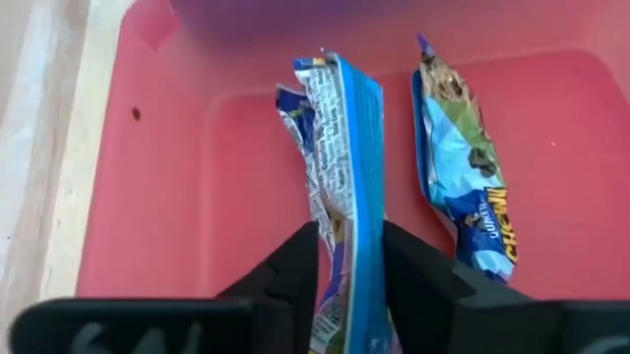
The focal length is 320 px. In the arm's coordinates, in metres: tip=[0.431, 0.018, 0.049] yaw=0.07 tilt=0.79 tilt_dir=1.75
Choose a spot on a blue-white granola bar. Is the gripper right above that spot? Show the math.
Blue-white granola bar: pixel (346, 187)
Where the gripper would land: (347, 232)
Error right in the image ≈ 0.000 m
Error up in the image ≈ 0.009 m
Image right, in the arm's axes = (cos(yaw), sin(yaw)) = (cos(0.07), sin(0.07)) = (0.998, 0.070)
Image up, in the arm's axes = (-sin(yaw), cos(yaw)) = (-0.070, 0.998)
Move = error right × image right + error up × image up = 0.000 × (0.998, 0.070) + 0.009 × (-0.070, 0.998) = (-0.001, 0.009) m
Goal = tip + move = (0.431, 0.018) + (-0.001, 0.009) = (0.430, 0.027) m
Distance to move = √((-0.001)² + 0.009²) = 0.009 m
Lined up (within 0.02 m)? 0.009 < 0.02, so yes
